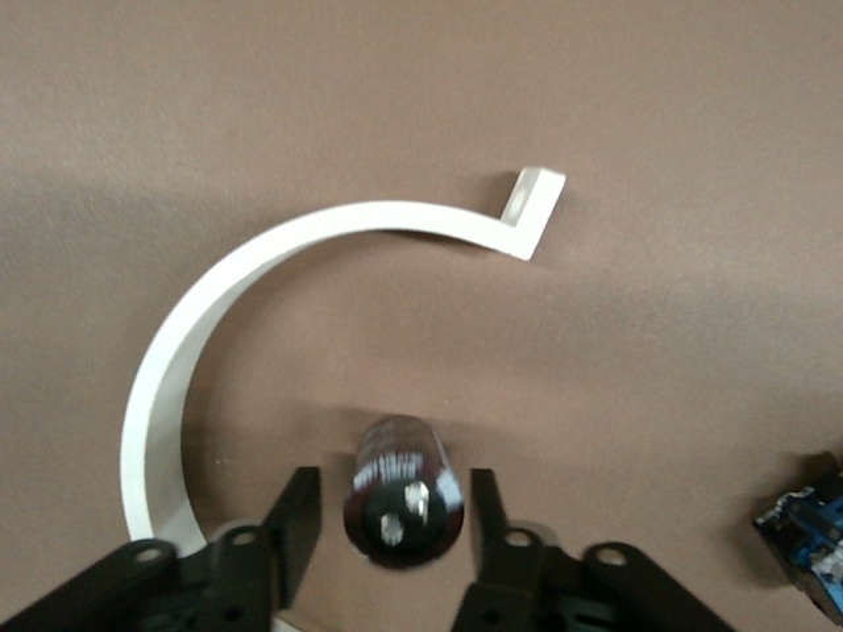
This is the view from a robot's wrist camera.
> I'm about to grab the capacitor. How wide is it (m)? Leave out the unit.
0.028
> depth of the white curved clip
Use m. Leave out the unit.
0.134
> How far away from the viewer does the capacitor sit (m)? Leave out the unit.
0.124
